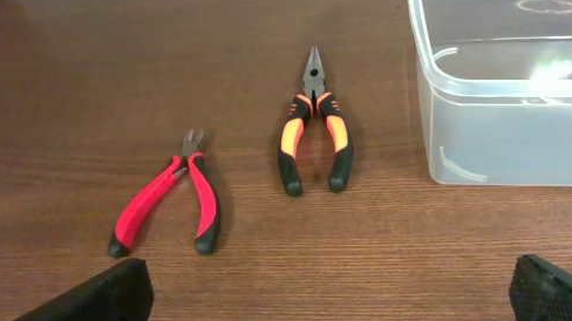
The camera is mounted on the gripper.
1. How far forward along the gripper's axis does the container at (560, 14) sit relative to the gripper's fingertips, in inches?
approx. 10.4 in
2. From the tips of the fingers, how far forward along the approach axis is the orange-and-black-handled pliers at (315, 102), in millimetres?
approx. 226 mm
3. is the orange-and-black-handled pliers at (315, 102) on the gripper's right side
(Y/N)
N
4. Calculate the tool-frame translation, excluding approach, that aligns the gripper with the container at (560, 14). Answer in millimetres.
192 mm right, then 29 mm up
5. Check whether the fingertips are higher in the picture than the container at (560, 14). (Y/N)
N
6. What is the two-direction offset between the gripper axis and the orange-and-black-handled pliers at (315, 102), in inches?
0.6 in left, then 1.4 in down
